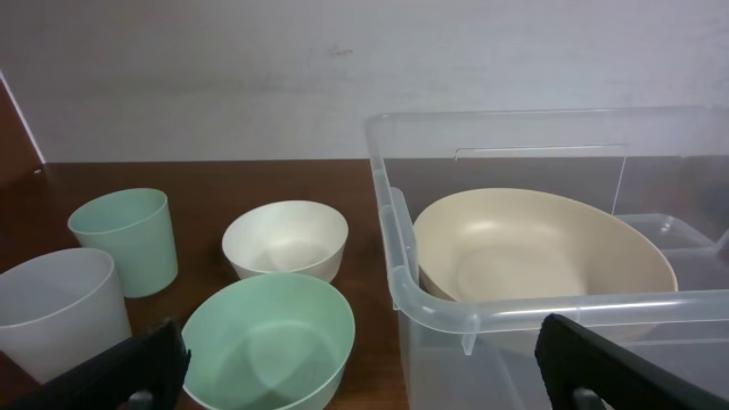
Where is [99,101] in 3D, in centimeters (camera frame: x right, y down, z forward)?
(-43.2, -16.9, 59.4)

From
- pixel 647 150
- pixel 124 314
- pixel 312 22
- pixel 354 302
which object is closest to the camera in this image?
pixel 124 314

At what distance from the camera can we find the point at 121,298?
0.266 m

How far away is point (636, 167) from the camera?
1.355 ft

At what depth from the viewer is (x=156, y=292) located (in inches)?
13.84

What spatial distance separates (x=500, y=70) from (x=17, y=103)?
774mm

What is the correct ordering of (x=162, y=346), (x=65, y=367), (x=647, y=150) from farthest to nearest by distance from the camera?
(x=647, y=150) → (x=65, y=367) → (x=162, y=346)

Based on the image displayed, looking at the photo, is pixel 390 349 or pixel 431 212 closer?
pixel 390 349

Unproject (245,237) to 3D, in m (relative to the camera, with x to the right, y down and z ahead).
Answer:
(-0.121, 0.032, 0.372)

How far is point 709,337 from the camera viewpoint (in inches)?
6.78

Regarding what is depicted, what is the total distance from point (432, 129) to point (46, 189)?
1.917 feet

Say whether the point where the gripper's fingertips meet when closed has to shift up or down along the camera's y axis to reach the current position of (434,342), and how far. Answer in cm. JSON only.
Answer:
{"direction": "down", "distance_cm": 3.2}

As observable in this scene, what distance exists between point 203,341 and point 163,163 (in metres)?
0.471

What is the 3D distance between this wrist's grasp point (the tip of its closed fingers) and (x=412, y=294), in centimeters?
7.1

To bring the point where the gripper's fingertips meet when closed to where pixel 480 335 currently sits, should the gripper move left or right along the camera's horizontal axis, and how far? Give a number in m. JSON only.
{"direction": "right", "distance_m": 0.052}

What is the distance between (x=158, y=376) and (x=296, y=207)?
320 millimetres

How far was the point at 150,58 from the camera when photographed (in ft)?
1.838

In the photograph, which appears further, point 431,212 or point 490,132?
point 490,132

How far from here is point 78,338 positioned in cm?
23.4

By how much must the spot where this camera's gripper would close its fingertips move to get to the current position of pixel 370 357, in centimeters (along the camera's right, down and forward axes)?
(0.5, 8.5, 19.4)

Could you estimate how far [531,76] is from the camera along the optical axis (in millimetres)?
565

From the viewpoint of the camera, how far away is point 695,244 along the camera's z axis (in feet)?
1.312

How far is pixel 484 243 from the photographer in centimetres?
37.6

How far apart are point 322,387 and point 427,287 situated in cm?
10.8

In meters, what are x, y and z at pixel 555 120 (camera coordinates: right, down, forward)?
(0.198, -0.090, 0.385)

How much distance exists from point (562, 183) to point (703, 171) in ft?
0.482

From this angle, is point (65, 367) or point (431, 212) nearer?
point (65, 367)
